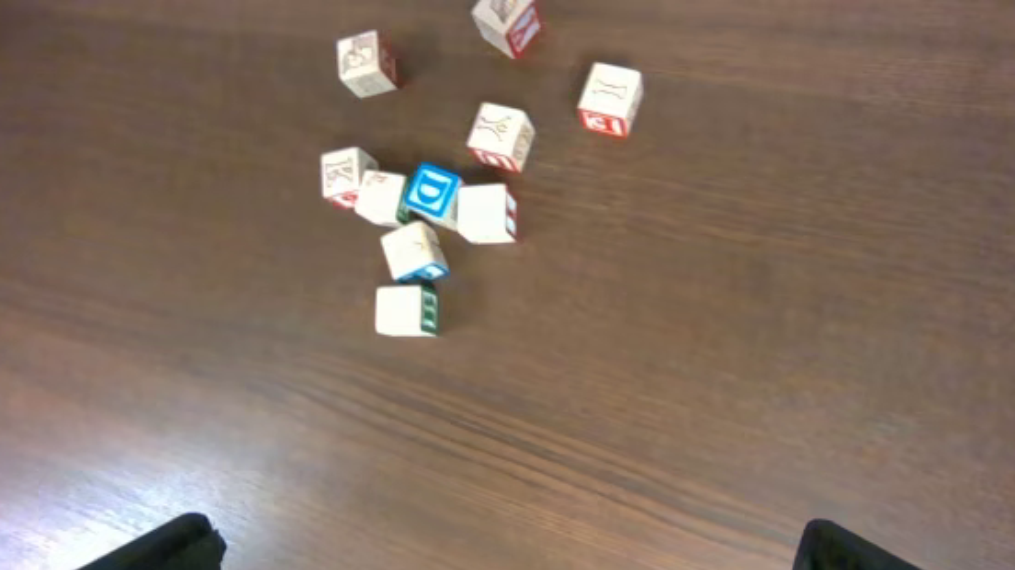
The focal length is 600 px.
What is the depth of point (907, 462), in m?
0.326
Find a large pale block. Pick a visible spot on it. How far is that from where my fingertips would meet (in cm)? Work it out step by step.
Where the fingertips would meet: pixel (502, 548), depth ≈ 9.5 cm
Large pale block: pixel (613, 91), depth ≈ 36.2 cm
Ahead = object depth - fingertip depth = 36.2 - 9.5 = 26.7 cm
Right of the fingertips ≈ 6.7 cm
Down from the fingertips ≈ -18.0 cm
Straight-line distance = sqrt(ahead^2 + right^2 + down^2) = sqrt(26.7^2 + 6.7^2 + (-18.0)^2) = 32.9 cm
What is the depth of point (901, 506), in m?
0.324
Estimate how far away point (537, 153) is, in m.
0.405
